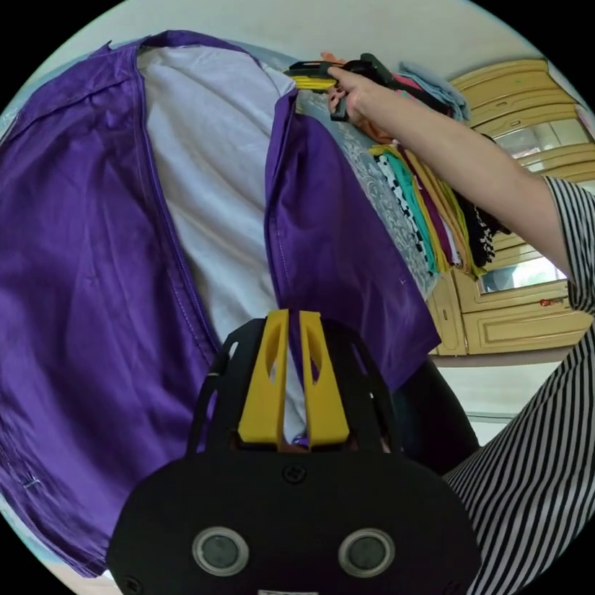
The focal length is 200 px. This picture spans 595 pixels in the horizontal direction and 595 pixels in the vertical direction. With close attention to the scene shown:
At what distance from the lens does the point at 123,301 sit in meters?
0.119

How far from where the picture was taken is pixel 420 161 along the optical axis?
0.408m

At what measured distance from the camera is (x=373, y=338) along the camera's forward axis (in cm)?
24.5

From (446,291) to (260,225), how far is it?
66.43 inches

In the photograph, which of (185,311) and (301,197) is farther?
(301,197)

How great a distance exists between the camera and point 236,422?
6.0 cm

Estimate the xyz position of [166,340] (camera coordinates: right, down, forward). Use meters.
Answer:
(-0.100, 0.031, 0.132)

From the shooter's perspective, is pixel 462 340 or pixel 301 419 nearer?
pixel 301 419

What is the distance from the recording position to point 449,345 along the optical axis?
141.5 centimetres

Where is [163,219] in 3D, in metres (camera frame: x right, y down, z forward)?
(-0.116, -0.071, 0.147)

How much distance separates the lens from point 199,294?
0.525ft

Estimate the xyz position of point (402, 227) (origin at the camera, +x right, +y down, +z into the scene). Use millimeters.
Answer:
(259, -178, 450)

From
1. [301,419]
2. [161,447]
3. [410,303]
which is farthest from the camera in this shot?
[410,303]

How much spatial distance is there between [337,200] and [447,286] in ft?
5.169

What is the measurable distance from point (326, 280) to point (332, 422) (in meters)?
0.168

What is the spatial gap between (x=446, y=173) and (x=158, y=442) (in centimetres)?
69.3

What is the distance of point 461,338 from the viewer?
134.3 centimetres

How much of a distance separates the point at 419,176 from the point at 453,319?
1.432 m

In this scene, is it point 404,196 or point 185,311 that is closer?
point 185,311

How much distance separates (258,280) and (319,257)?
0.071 m

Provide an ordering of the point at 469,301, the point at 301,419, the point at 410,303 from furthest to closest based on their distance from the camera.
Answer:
the point at 469,301, the point at 410,303, the point at 301,419

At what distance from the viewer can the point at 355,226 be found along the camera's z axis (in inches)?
10.66

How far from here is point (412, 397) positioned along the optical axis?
295 mm
